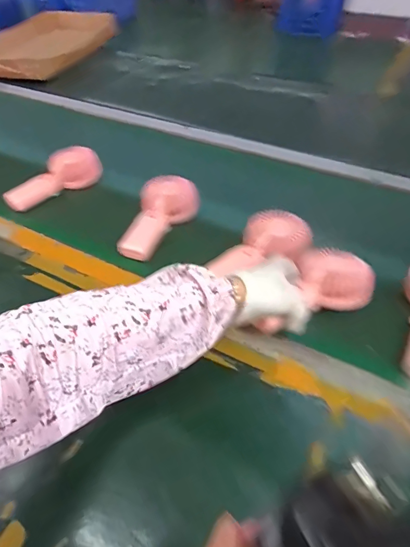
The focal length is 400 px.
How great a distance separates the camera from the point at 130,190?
2.595 feet

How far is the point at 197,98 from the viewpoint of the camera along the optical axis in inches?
42.78

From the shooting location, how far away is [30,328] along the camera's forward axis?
12.04 inches

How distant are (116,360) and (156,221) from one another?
318 mm

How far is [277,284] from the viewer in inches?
18.07

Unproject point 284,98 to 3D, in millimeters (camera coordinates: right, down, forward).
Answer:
(199, -453, 1069)

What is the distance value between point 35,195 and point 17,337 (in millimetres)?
461

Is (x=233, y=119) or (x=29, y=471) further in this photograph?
(x=233, y=119)

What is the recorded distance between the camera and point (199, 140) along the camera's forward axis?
2.826 feet

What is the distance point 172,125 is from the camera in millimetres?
911

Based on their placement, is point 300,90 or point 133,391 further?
point 300,90

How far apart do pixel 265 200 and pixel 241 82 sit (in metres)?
0.48

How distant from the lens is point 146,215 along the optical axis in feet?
2.10

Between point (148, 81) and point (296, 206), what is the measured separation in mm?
635

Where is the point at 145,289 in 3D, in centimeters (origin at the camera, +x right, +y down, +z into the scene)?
(-5.9, 1.5, 38.9)

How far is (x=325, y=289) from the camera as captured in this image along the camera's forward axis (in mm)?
530

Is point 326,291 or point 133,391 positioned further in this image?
point 326,291

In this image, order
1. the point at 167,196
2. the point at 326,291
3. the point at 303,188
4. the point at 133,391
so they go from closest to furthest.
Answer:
the point at 133,391 → the point at 326,291 → the point at 167,196 → the point at 303,188

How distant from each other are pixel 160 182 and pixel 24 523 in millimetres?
517

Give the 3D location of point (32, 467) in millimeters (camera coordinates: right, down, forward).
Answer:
(-175, 196, 388)

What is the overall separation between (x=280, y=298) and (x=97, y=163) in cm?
45.5

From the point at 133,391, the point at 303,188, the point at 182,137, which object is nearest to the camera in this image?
the point at 133,391

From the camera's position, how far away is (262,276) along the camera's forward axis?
457 millimetres
